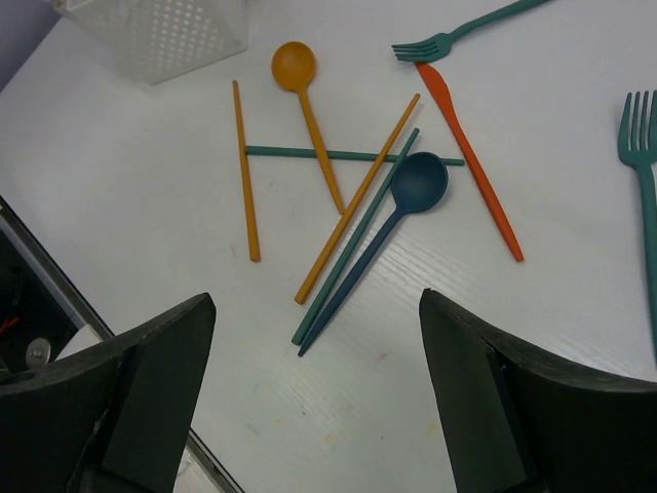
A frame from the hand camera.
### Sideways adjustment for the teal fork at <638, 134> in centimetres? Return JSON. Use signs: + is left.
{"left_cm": -21.0}

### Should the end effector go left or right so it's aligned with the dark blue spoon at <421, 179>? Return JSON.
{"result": "right"}

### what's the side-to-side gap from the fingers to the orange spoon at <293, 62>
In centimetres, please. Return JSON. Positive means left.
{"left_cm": 2.7}

